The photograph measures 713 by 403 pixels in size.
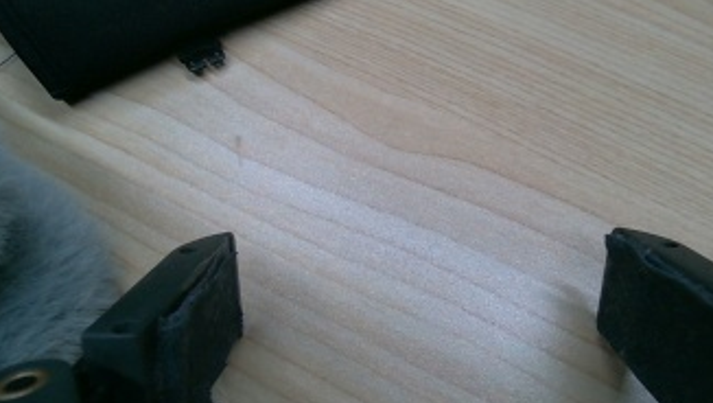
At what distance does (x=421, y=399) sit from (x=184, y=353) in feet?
0.18

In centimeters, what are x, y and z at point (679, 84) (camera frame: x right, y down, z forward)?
(9.7, -3.5, 13.9)

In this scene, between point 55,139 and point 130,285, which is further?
point 55,139

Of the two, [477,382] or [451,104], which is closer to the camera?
[477,382]

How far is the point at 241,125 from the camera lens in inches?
5.35

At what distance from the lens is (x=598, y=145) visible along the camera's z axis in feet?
0.42

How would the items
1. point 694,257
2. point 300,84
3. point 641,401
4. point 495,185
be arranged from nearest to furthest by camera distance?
point 694,257, point 641,401, point 495,185, point 300,84

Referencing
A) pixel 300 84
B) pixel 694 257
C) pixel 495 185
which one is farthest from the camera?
pixel 300 84

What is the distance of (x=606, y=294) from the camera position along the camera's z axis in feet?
0.28

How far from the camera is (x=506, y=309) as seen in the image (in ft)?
0.35

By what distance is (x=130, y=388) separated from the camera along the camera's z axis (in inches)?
2.23

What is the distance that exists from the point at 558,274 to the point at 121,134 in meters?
0.12

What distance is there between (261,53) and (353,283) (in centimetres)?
8.2

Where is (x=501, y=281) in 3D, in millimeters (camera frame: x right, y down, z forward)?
(34, 19, 109)

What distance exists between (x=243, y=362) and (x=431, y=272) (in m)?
0.05

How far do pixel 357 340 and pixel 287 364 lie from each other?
0.052ft

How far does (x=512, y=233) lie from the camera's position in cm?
11.6

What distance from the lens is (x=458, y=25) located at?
156 millimetres

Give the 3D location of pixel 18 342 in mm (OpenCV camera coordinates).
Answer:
(-59, 25, 85)

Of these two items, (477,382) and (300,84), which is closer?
(477,382)

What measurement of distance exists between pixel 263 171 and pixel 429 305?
0.182 feet

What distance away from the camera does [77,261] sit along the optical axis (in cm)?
9.5

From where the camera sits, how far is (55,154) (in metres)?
0.13
